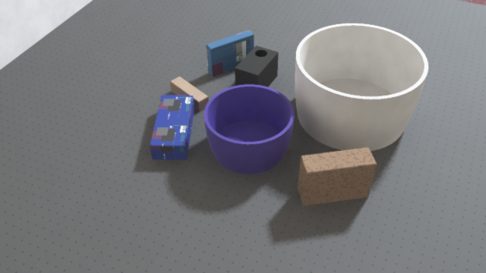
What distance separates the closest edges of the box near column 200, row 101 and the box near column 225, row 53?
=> 4.5 centimeters.
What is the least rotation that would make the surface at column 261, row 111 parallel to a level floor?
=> 80 degrees.
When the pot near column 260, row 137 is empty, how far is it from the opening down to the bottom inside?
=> 5.0 centimeters.
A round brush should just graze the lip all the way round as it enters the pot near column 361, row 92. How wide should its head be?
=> 14.4 centimeters.
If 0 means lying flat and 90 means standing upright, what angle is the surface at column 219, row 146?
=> 87 degrees.
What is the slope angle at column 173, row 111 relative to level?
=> 0 degrees.
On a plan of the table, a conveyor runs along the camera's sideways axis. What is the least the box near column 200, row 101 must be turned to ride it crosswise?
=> 42 degrees.
